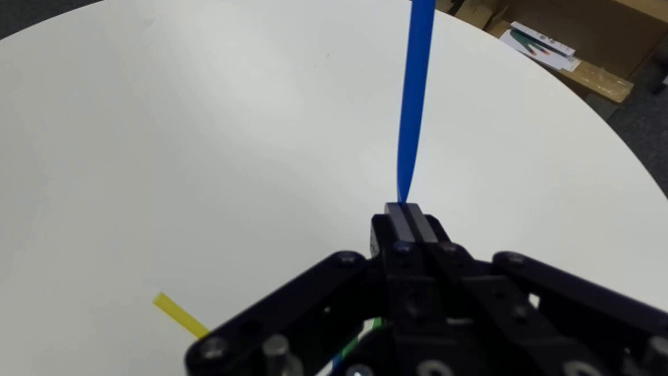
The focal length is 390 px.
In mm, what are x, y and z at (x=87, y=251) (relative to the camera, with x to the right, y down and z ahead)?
(-303, 79, 474)

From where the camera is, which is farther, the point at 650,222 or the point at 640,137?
the point at 640,137

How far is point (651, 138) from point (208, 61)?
1757 mm

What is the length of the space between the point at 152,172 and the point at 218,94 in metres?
0.170

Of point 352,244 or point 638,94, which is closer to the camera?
point 352,244

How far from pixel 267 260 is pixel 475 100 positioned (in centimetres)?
42.2

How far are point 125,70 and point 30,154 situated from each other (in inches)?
7.88

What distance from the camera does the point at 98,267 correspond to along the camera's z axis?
1.522ft

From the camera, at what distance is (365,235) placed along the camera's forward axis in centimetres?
50.1

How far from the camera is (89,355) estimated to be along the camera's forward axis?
41.3 cm

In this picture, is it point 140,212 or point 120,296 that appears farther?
point 140,212

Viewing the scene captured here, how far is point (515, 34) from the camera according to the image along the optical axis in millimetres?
1677

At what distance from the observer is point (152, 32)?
0.704 m

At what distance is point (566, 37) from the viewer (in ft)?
5.258

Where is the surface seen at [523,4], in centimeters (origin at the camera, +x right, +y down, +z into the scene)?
(79.8, -77.4, 164.0)

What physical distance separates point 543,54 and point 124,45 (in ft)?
5.167

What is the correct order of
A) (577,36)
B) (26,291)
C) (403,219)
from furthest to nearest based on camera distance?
(577,36)
(26,291)
(403,219)

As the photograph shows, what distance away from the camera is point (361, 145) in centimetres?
58.0

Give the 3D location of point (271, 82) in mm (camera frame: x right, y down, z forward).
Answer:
(-105, -177, 645)

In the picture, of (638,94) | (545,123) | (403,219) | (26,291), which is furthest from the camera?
(638,94)

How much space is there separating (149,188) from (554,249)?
1.763ft

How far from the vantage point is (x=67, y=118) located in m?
0.587

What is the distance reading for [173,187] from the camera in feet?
1.733
